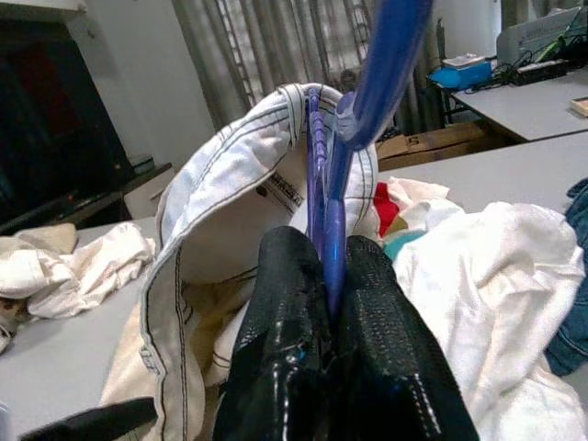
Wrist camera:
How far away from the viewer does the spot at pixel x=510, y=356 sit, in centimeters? 25.2 centimeters.
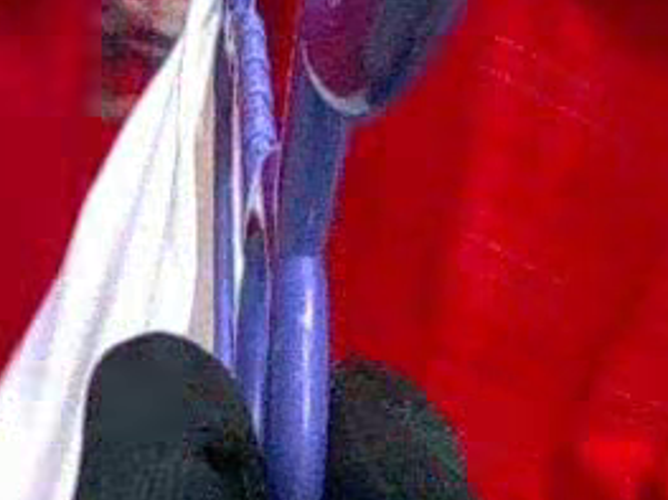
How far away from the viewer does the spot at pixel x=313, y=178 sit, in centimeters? 7.5 centimeters.
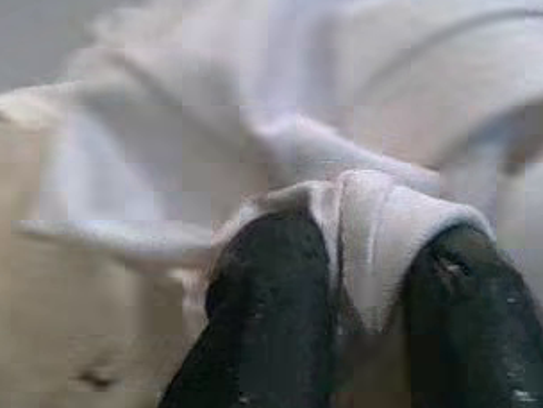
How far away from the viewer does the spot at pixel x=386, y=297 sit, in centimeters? 8.5 centimeters.
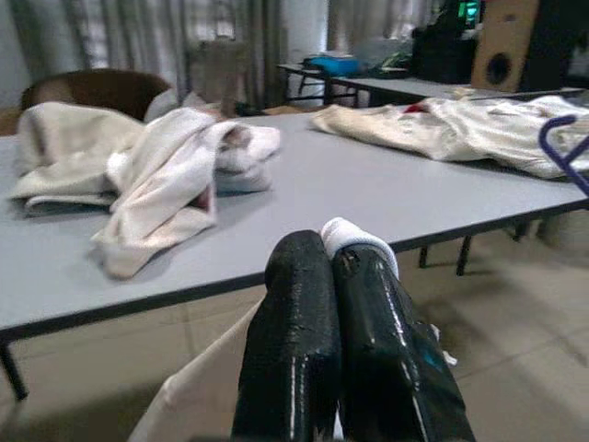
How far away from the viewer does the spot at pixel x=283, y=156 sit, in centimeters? 71.3 centimeters.
